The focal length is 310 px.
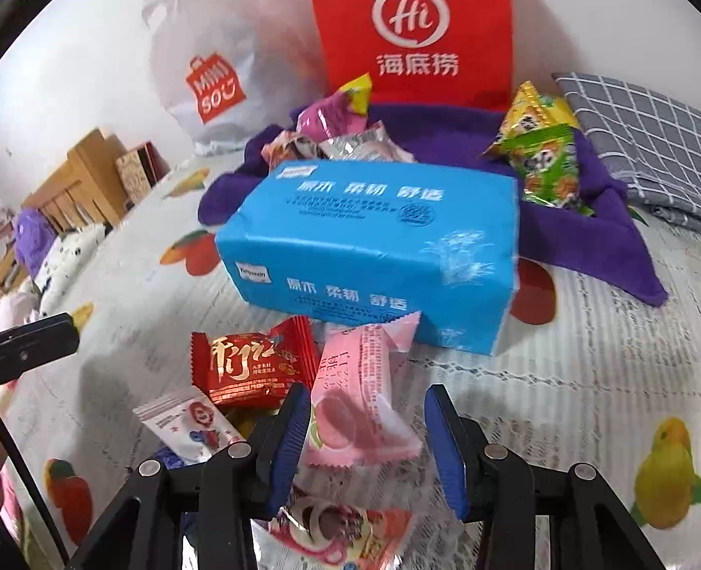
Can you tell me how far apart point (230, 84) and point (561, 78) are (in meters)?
0.44

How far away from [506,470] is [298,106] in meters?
0.44

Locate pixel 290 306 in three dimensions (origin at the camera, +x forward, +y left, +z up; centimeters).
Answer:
(17.7, 3.5, -1.2)

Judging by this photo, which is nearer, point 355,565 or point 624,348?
point 355,565

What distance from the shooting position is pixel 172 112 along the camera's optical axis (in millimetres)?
390

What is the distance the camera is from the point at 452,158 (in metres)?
0.28

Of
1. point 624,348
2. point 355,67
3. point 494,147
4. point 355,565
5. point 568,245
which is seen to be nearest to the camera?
point 355,565

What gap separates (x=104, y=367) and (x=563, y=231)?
34.5cm

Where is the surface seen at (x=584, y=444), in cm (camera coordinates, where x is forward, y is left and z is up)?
(10.1, -11.0, -7.3)

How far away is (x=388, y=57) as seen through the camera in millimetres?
294

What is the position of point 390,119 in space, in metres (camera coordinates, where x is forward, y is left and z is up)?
(0.342, -0.045, 0.204)

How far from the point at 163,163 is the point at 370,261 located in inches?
32.02

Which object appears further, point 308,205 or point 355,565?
point 308,205

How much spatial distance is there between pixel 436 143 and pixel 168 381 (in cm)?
33.2

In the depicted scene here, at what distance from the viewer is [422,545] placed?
8.9 cm

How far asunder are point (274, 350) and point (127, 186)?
87.6 centimetres

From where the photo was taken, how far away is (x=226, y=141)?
41.7cm

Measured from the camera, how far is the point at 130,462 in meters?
0.13

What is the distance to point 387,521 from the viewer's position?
9.3 centimetres

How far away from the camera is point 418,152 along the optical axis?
29.8 centimetres

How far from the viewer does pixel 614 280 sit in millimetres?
153

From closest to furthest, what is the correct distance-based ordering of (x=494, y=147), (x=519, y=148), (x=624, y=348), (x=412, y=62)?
(x=624, y=348), (x=519, y=148), (x=494, y=147), (x=412, y=62)
